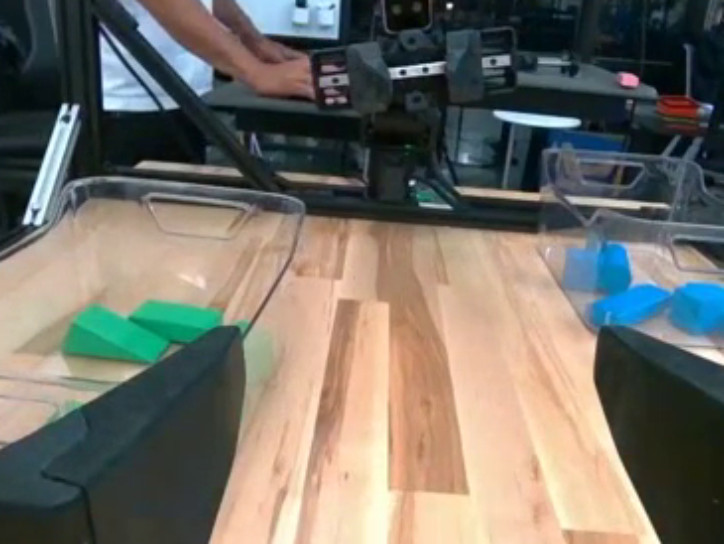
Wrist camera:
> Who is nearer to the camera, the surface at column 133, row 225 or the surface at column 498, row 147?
surface at column 133, row 225
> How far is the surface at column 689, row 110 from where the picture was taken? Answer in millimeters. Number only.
2362
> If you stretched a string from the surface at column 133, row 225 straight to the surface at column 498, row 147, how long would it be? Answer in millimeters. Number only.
3106
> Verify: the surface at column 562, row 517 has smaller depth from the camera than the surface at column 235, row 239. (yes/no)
yes
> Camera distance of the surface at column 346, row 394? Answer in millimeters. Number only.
428
